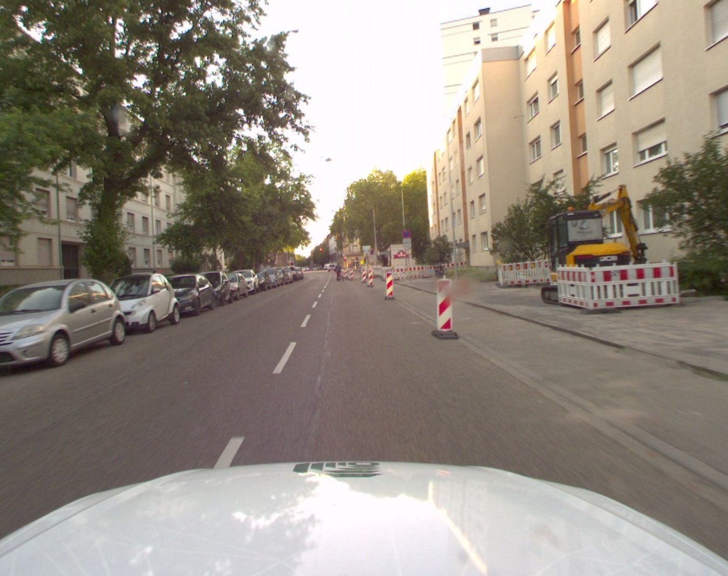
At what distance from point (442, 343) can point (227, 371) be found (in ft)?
14.5

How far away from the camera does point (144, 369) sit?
793cm

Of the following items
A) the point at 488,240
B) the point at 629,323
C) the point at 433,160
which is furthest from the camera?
the point at 433,160

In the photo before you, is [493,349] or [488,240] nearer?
[493,349]

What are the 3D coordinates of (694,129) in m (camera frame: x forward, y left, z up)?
(18.11, -10.94, 5.23)

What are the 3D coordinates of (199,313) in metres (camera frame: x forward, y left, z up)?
(17.95, 5.76, -0.86)

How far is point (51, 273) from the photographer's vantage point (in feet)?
104

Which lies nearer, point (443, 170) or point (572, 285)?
point (572, 285)

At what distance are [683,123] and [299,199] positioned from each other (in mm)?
49678

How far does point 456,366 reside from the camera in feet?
26.2

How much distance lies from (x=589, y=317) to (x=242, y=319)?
918cm

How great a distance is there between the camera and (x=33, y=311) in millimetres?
8982

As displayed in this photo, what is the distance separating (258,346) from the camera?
10.0 m

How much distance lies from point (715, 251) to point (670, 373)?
27.2 feet

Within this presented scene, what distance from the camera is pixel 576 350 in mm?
8859

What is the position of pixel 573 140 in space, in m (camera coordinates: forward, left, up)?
(28.41, -11.01, 7.79)

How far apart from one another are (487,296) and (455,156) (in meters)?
33.1

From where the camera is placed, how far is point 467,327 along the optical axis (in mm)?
12312

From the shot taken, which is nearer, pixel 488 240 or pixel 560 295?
pixel 560 295

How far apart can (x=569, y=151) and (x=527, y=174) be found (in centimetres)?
778

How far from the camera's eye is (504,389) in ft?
21.3

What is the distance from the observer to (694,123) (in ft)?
59.3

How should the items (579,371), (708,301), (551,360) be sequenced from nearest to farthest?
(579,371) < (551,360) < (708,301)
